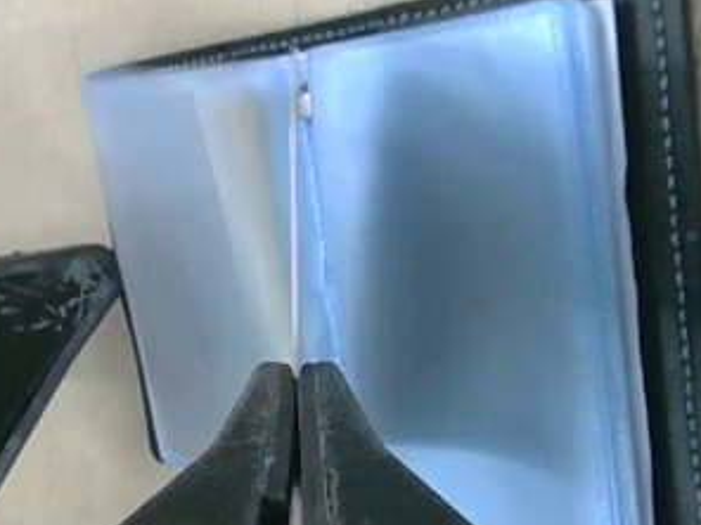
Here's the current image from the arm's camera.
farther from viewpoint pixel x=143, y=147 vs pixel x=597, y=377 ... pixel x=143, y=147
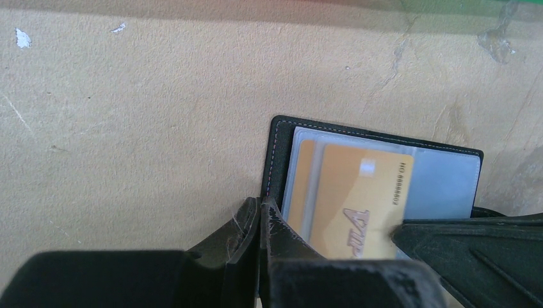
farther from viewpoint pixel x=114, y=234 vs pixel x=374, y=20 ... pixel x=374, y=20
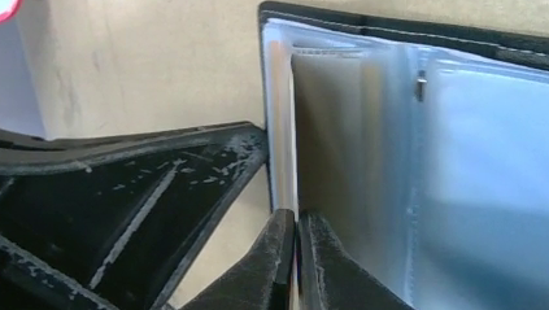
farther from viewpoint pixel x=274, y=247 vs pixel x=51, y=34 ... pixel x=51, y=34
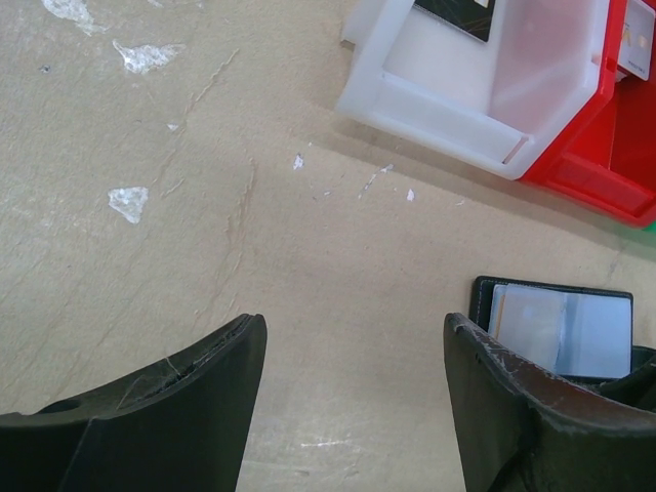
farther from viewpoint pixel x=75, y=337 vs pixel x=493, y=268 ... pixel x=493, y=268
